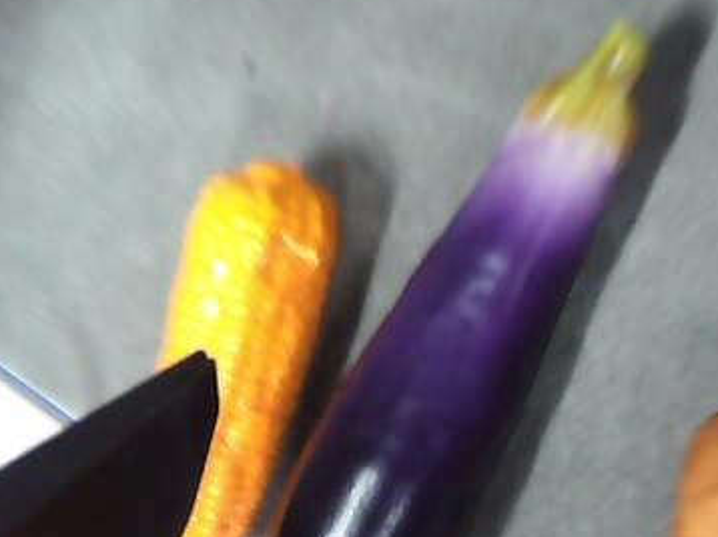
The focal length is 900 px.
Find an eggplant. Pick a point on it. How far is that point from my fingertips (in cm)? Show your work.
Where the fingertips would meet: at (498, 376), depth ≈ 12.3 cm
Eggplant: at (402, 451), depth ≈ 22.0 cm
Ahead = object depth - fingertip depth = 22.0 - 12.3 = 9.7 cm
Right of the fingertips ≈ -2.3 cm
Down from the fingertips ≈ 4.2 cm
Total distance = √(ahead² + right² + down²) = √(9.7² + (-2.3)² + 4.2²) = 10.8 cm
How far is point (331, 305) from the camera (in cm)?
30.6
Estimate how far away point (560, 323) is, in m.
0.267
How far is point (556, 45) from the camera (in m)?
0.280
